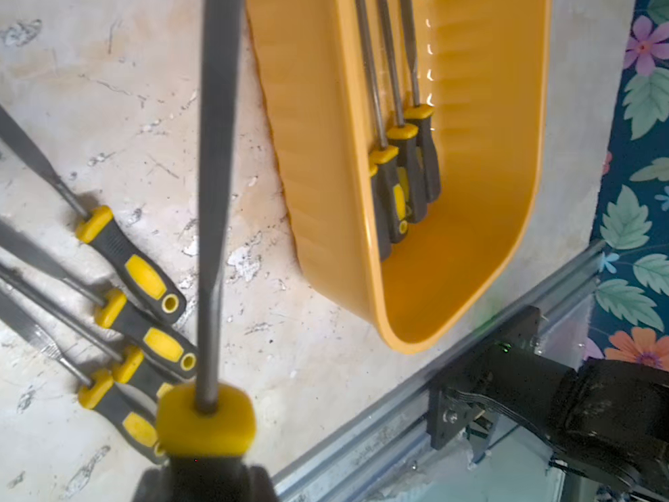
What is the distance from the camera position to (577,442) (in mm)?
436

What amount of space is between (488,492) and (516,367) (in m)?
0.210

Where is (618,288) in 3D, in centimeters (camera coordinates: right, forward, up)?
(36.6, 74.2, -4.5)

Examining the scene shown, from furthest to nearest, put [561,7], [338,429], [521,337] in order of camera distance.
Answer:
[521,337], [561,7], [338,429]

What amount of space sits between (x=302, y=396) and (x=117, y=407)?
14.2 centimetres

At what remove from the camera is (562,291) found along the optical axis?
2.118ft

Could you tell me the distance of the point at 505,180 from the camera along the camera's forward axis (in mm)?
328

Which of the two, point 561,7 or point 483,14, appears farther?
point 561,7

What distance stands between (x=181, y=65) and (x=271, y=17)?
43 mm

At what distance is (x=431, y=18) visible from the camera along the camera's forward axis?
0.301 metres

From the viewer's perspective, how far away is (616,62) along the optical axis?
23.41 inches

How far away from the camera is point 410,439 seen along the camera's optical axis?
1.438ft

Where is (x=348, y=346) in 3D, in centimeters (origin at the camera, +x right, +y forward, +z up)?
(0.5, 33.4, -6.2)

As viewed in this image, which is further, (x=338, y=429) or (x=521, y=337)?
(x=521, y=337)

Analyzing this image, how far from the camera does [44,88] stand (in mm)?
144

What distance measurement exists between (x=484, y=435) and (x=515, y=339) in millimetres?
102

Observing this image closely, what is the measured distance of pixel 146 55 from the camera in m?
0.171

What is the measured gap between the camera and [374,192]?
0.291 meters

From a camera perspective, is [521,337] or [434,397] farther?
[521,337]

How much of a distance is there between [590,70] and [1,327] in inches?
23.15

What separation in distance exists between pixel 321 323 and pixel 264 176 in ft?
0.357

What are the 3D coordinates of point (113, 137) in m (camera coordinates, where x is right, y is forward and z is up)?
(-0.090, 0.169, 0.044)

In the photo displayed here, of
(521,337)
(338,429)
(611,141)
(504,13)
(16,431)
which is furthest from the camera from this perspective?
(611,141)
